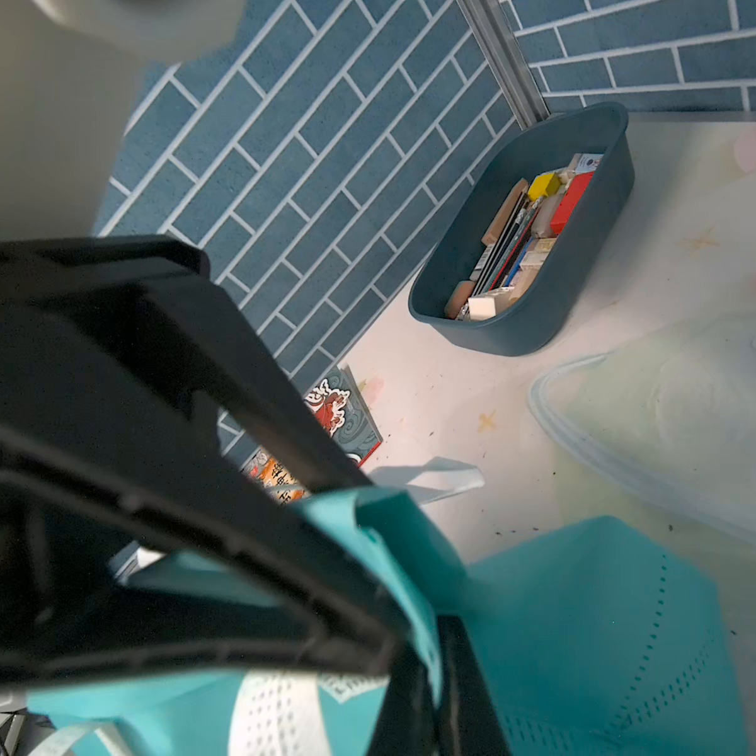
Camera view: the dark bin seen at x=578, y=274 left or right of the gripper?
right
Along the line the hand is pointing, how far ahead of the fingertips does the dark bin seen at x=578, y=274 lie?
~12.9 in
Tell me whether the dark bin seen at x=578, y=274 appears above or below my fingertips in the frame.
above
